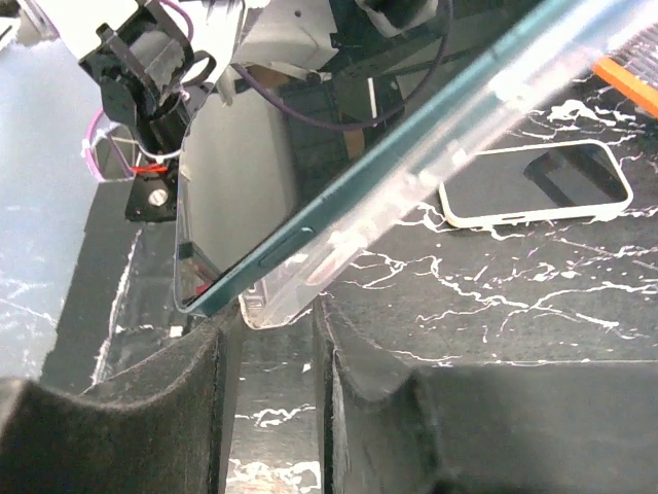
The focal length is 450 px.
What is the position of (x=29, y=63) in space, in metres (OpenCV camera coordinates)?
(-0.429, -0.263, 0.607)

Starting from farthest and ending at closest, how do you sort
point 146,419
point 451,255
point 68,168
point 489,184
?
point 68,168, point 489,184, point 451,255, point 146,419

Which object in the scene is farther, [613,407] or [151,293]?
[151,293]

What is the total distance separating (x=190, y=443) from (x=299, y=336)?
0.892ft

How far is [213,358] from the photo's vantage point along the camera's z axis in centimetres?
10.3

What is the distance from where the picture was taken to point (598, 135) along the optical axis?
433 mm

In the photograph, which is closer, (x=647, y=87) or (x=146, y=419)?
(x=146, y=419)

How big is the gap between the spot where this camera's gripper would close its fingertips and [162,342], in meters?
0.25

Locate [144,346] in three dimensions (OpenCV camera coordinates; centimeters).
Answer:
(-15.4, 8.3, 36.0)

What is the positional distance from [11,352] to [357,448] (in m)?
0.42

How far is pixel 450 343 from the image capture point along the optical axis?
340 mm

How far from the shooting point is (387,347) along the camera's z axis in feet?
1.12

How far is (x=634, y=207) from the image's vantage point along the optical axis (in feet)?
1.27

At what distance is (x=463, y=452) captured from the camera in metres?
0.03

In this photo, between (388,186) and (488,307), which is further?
(488,307)

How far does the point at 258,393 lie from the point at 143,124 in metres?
0.26

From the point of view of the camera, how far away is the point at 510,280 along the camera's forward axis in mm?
363

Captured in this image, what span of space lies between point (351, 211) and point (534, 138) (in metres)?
0.43

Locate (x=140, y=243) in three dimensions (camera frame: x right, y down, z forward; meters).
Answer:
(-0.182, -0.003, 0.417)

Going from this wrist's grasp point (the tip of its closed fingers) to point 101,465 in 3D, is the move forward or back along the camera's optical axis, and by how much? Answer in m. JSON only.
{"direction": "back", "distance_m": 0.097}

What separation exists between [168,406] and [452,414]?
5.0 centimetres

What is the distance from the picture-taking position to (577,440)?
0.103 feet

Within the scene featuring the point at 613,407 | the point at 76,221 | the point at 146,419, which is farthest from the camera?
the point at 76,221

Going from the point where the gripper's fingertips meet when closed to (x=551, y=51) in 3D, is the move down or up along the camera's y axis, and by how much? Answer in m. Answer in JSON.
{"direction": "up", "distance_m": 0.041}

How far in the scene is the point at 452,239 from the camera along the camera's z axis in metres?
0.39

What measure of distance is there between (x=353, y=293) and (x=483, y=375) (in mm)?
336

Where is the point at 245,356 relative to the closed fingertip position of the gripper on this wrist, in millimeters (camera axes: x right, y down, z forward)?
(-49, 67, 200)
